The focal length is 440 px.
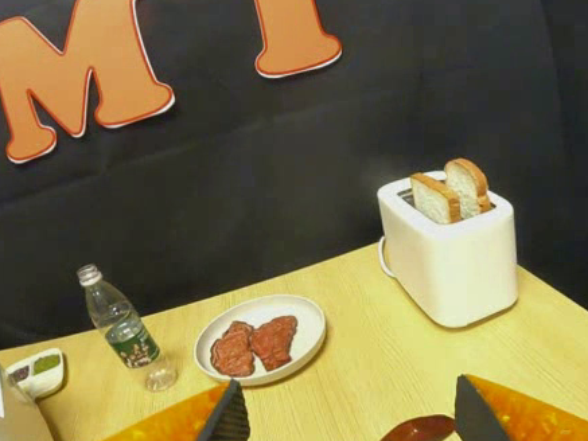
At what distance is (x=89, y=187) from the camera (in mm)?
721

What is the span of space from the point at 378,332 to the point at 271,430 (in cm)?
21.2

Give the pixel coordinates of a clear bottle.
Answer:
(125, 336)

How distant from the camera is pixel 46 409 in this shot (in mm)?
563

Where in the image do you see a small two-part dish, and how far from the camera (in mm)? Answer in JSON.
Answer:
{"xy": [39, 370], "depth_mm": 658}

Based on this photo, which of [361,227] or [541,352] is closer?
[541,352]

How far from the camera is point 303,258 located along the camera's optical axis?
33.53 inches

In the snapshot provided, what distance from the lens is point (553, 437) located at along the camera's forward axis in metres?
0.087

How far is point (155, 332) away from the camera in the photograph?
72.6 centimetres

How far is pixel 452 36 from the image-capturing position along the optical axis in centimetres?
72.2

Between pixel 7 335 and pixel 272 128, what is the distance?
32.24 inches

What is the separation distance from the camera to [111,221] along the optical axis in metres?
0.754

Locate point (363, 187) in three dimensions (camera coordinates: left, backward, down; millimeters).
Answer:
(-134, -816, -71)

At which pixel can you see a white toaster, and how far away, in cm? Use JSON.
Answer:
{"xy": [455, 254], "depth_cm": 45.5}

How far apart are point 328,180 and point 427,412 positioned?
51.3 centimetres

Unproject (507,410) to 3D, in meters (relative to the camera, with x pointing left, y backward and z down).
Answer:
(-0.062, -0.106, 0.067)

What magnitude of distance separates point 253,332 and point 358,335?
0.156 meters

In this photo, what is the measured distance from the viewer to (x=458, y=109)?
78.2 cm

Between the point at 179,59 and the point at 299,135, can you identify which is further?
the point at 299,135

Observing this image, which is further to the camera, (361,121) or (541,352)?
(361,121)
